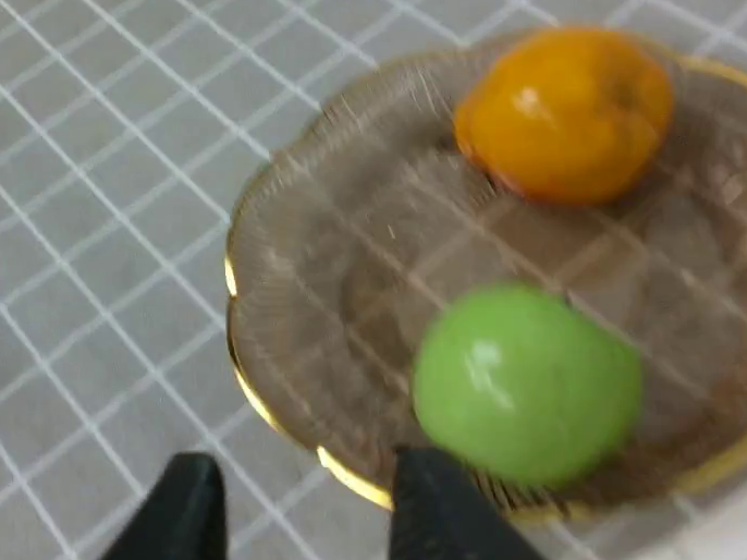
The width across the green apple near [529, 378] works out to 0.077 meters.
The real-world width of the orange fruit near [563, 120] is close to 0.076 meters.
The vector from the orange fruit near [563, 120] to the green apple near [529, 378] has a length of 0.121 meters.
